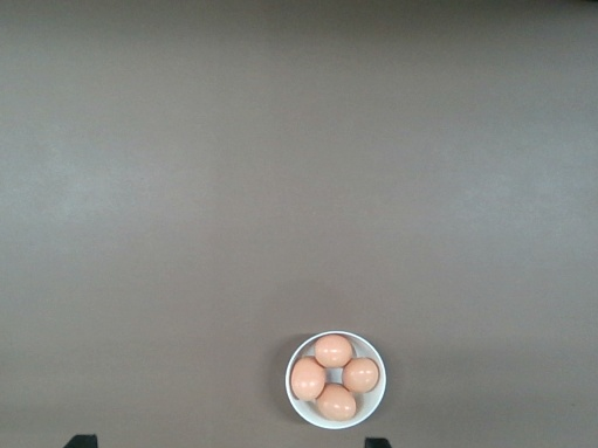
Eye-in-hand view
- Looking at the egg located at (x=307, y=374), how wide is it?
[A] 0.04 m [B] 0.06 m
- A
